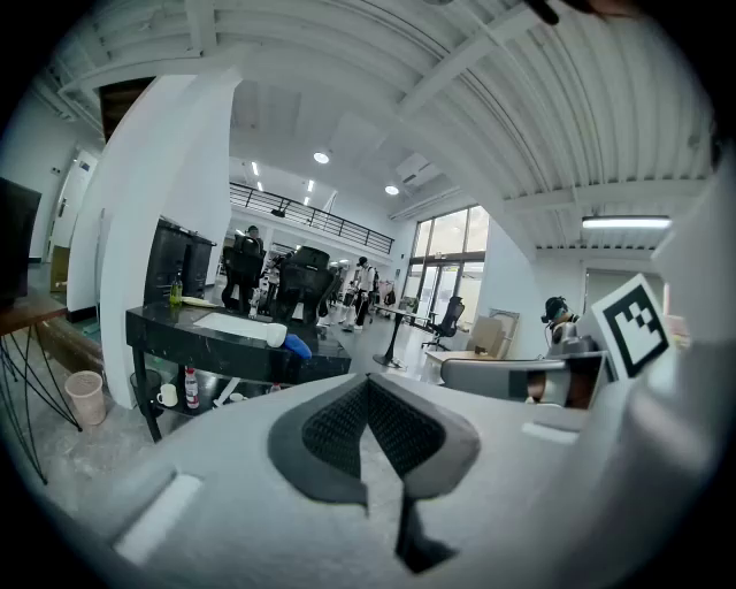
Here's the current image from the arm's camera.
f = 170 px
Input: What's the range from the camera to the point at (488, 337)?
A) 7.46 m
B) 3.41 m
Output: B) 3.41 m
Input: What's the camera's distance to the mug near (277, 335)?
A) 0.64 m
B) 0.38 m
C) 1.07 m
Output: A) 0.64 m
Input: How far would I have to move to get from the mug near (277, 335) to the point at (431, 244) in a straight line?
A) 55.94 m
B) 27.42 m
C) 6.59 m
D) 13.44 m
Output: C) 6.59 m
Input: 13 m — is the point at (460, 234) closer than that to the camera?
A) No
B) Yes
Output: B) Yes
